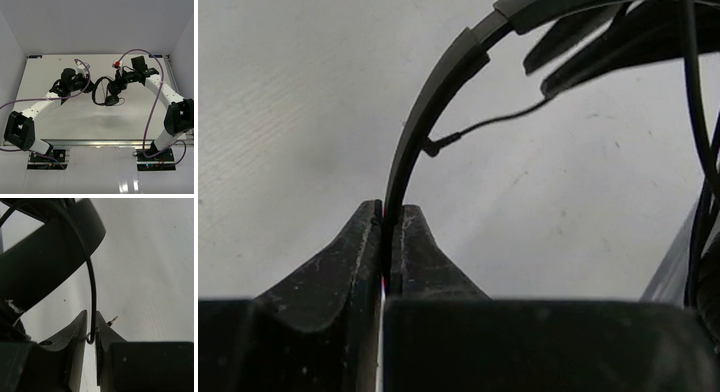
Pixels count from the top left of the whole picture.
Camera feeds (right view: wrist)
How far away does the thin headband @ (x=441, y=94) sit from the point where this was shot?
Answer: 11.3cm.
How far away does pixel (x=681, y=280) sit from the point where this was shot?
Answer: 50.3cm.
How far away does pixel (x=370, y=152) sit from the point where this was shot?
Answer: 35.3cm.
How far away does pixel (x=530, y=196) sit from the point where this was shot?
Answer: 42.4cm.
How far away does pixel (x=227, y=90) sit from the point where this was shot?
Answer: 30.6cm.
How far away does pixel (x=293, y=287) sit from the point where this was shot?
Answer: 8.6cm.
